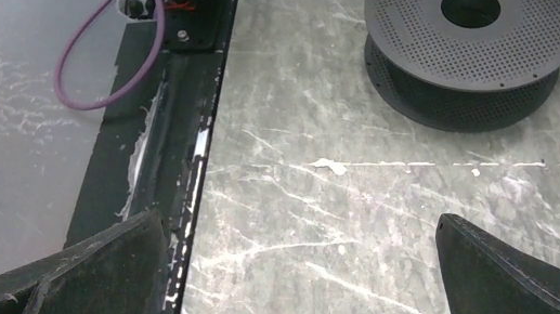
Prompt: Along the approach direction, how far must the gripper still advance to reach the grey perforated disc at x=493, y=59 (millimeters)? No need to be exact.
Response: Looks like 253 mm.

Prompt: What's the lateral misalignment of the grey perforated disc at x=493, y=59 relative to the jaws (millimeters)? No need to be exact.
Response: Should be 160 mm right.

